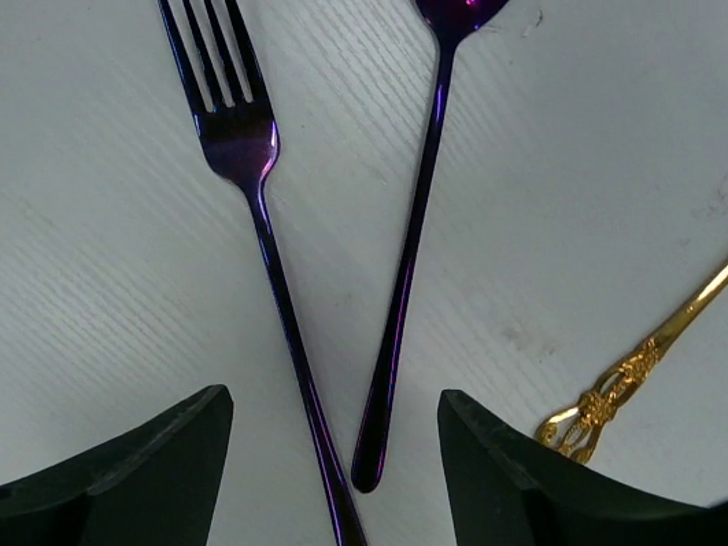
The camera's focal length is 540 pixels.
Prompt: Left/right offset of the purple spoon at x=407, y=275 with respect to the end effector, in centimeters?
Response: 2.3cm to the right

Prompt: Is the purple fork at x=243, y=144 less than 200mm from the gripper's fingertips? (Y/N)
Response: Y

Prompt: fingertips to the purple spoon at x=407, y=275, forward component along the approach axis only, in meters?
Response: 0.048m

